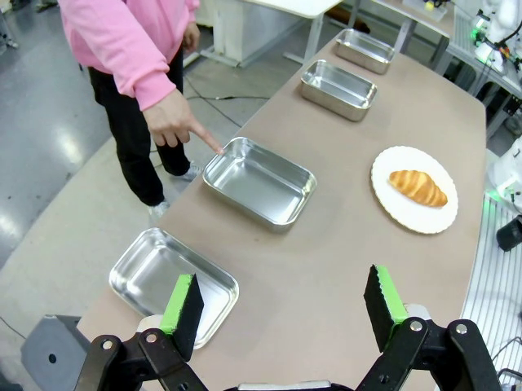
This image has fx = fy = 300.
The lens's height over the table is 0.480 metres.
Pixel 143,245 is 0.038 metres above the table.
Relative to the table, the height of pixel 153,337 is 0.364 metres.
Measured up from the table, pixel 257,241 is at 0.000 metres.
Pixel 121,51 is 0.211 metres above the table.
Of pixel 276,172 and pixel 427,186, pixel 276,172 is lower.
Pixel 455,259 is 0.000 metres above the table.
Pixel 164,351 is 0.371 metres above the table.
